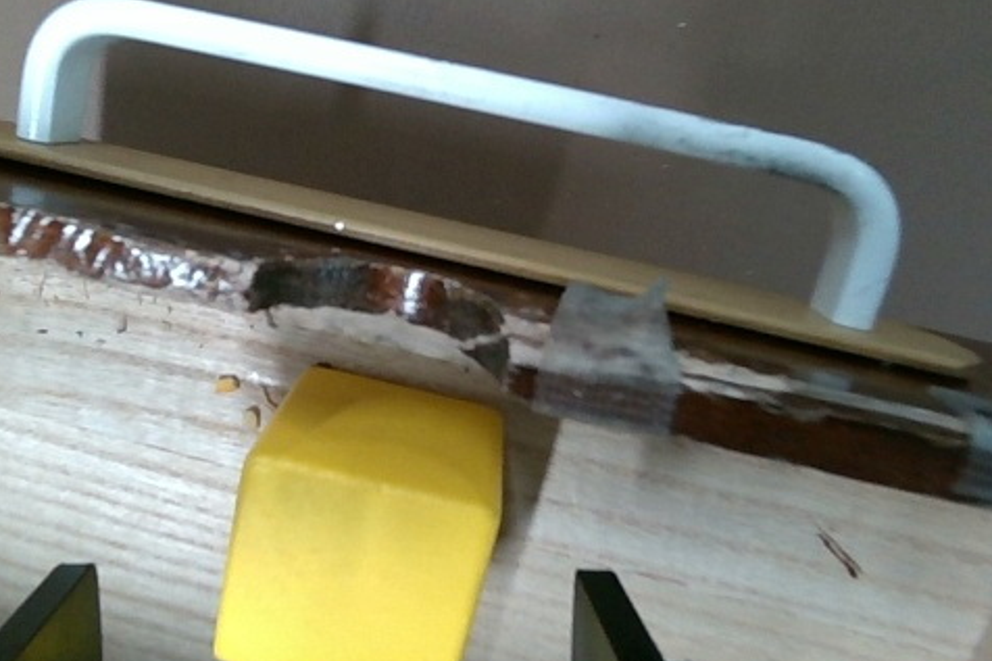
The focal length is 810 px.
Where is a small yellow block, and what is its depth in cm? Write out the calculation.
Location: (372, 491)
Endpoints: (237, 504), (487, 568)
Size in pixels = sqrt((487 - 237)**2 + (568 - 504)**2) = 258 px
True size ~ 4.9 cm
Depth = focal length * true size / size in pixels = 810 * 4.9 / 258 = 15.4 cm
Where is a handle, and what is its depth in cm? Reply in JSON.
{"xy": [73, 36], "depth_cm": 15.2}
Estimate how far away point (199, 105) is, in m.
0.30
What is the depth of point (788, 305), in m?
0.15
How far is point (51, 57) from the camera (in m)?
0.15
